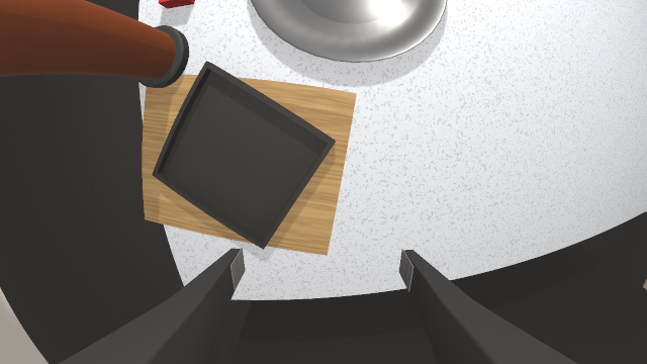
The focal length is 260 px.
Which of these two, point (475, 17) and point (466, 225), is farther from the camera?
point (466, 225)

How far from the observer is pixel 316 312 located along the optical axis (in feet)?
2.348

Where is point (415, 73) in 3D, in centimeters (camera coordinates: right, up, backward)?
(12.2, 14.1, -31.4)

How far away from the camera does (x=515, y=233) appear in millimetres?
377

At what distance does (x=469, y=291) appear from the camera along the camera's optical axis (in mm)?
701

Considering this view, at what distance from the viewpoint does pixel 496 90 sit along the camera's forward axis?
317 mm

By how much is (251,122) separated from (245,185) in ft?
0.276

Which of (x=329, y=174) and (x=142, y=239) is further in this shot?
(x=142, y=239)

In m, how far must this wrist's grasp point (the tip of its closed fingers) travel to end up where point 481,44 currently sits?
0.365

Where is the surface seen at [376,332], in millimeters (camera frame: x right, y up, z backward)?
(141, -399, -616)

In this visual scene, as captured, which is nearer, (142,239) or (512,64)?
(512,64)

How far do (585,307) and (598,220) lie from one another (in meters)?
0.333

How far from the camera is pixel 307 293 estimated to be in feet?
1.305

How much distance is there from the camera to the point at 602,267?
0.569 meters

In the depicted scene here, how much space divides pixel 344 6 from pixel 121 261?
1601 millimetres

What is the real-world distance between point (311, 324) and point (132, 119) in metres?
1.107

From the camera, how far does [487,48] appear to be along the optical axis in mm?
300

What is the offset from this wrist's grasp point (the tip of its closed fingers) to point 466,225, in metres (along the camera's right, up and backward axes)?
(0.226, -0.020, -0.213)

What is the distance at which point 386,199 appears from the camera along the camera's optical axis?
35.7 centimetres

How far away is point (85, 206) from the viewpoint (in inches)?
41.85

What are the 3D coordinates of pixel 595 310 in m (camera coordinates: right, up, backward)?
(0.825, -0.389, -0.426)

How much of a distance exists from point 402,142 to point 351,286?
23.4 cm

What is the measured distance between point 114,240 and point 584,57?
6.336ft

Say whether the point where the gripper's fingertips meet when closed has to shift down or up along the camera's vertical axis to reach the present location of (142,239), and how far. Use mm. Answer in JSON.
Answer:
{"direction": "down", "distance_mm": 241}
